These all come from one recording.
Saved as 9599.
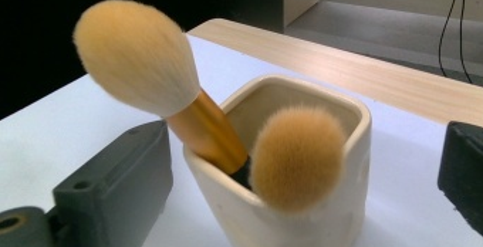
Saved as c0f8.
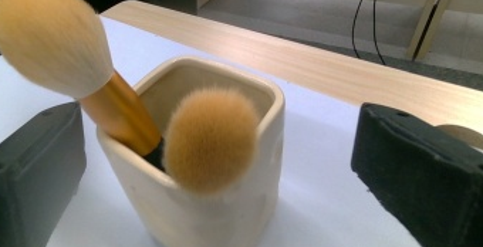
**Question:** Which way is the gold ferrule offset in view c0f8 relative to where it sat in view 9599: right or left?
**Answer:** left

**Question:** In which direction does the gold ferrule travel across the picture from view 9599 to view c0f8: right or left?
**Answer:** left

